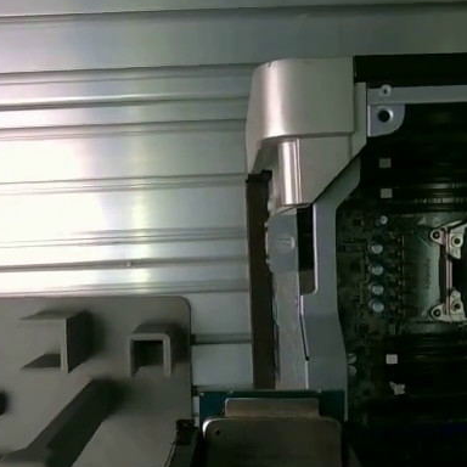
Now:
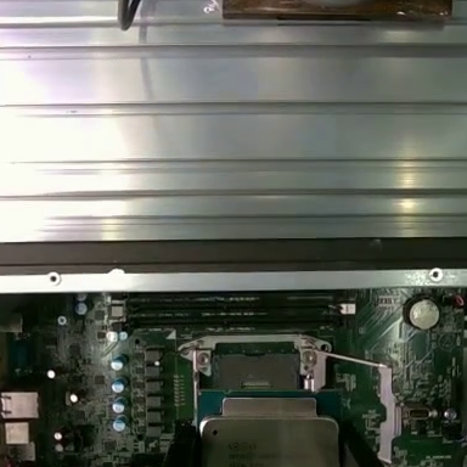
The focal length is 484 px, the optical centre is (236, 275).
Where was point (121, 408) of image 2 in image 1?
[380, 289]
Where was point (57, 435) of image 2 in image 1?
hidden
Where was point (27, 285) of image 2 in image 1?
out of view
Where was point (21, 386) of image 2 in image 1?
hidden
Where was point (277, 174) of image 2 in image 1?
out of view
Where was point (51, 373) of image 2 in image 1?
hidden
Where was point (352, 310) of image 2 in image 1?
out of view
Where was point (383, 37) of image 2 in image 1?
out of view
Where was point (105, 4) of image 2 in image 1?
out of view
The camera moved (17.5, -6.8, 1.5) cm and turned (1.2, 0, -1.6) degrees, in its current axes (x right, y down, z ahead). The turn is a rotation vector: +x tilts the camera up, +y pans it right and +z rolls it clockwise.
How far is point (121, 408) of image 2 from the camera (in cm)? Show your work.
Same point in image 1: (380, 289)
Lens distortion: small
With the camera's turn undone = (380, 289) rotated by (-1.2, 0, 1.6) degrees = (380, 303)
Disparity in x = 380 - 121 = 259 px
Pixels from centre = 380 - 236 = 144 px
Depth = (focal length * move right - pixels from centre * move ahead) / disparity = (484 * 17.5 - 144 * 1.5) / 259 = (8470 - 216) / 259 = 8254 / 259 = 31.9 cm
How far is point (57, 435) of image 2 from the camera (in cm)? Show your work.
Same point in image 1: hidden, so can't triangulate
Depth by eye: about 31.6 cm
